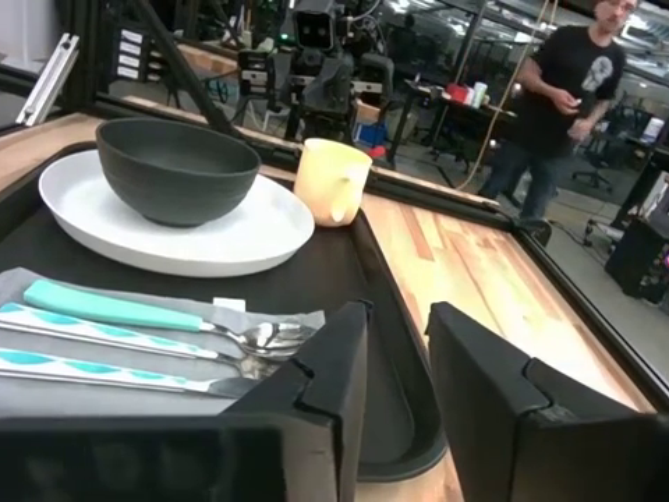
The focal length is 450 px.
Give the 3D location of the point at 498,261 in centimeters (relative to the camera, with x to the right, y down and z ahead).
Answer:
(23.6, 1.5, 64.2)

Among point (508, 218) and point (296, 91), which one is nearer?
point (296, 91)

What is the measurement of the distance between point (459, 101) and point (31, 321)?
4087mm

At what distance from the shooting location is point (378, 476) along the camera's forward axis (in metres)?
0.247

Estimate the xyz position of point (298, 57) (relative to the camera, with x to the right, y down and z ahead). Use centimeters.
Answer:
(-4.1, -22.7, 53.8)

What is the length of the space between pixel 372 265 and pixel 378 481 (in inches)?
10.25

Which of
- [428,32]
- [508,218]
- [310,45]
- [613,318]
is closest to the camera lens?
[310,45]

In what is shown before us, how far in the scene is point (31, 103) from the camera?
615 mm

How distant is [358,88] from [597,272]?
11.091 feet

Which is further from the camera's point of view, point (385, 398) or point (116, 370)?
point (385, 398)

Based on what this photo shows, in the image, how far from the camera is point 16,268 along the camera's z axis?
1.050ft

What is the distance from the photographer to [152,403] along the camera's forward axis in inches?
10.24

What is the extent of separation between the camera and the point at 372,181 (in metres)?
0.770

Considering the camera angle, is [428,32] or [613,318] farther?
[428,32]

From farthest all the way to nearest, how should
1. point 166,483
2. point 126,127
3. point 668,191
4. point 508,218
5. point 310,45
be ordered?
point 668,191 → point 508,218 → point 310,45 → point 126,127 → point 166,483

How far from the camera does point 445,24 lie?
4007 mm

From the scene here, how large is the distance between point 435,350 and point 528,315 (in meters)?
0.471

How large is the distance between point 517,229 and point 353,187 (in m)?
0.370

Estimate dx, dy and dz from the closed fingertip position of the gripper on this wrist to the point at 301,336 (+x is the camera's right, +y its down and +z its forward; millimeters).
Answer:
(-41, 45, 231)

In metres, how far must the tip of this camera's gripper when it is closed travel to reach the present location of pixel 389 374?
0.262

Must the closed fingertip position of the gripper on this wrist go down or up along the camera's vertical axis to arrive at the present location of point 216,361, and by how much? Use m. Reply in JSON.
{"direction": "down", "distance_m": 0.055}

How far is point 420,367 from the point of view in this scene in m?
0.343

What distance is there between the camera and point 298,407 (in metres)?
0.061

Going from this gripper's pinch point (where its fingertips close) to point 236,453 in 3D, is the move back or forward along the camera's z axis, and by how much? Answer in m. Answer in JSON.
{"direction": "back", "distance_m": 0.072}

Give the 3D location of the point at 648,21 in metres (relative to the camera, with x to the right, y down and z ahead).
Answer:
(2.813, -2.052, 3.864)

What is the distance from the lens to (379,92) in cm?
54.0

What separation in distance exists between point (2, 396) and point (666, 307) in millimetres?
3715
